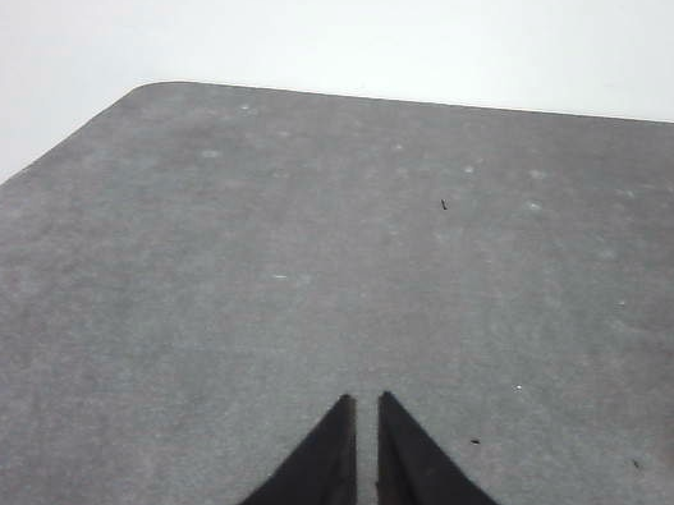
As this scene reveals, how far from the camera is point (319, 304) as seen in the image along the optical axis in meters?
0.350

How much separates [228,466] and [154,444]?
0.117ft

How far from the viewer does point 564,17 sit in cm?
65.4

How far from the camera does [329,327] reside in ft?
1.090

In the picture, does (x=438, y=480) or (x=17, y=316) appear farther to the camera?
(x=17, y=316)

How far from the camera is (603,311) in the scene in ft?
1.170

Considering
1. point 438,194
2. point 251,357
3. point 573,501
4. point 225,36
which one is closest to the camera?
point 573,501

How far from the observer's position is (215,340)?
0.318 metres

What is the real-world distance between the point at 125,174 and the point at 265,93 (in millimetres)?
265

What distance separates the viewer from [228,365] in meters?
0.303

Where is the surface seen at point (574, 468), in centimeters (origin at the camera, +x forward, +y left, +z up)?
(25.3, -10.6, -9.7)

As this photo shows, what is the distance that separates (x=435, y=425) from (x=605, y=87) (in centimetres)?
57.2

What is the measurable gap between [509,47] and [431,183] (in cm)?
26.8

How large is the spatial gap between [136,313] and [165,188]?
0.167m

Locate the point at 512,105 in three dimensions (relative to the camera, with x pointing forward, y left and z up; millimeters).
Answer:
(708, -214, 180)

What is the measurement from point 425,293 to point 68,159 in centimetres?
34.1

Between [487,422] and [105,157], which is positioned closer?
[487,422]

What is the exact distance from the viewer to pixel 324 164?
1.763 ft

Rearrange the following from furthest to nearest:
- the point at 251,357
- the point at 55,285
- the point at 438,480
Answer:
the point at 55,285, the point at 251,357, the point at 438,480

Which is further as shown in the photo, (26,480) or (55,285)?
(55,285)

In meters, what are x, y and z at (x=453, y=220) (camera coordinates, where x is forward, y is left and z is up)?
(0.453, -0.092, 0.025)

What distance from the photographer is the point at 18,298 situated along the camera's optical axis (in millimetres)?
345

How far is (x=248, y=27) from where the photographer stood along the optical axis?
0.687 metres
